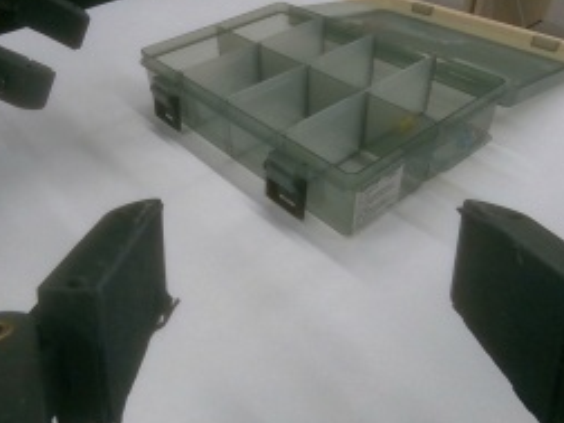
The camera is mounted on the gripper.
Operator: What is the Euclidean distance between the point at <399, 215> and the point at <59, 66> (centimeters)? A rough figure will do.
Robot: about 31 centimeters
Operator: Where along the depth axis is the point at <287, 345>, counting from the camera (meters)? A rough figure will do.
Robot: about 0.20 meters
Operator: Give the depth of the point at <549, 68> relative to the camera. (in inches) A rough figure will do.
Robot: about 14 inches
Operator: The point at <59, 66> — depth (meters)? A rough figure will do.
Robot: about 0.40 meters
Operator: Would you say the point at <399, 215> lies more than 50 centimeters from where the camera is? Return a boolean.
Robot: false
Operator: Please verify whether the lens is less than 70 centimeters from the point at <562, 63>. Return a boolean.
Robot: true
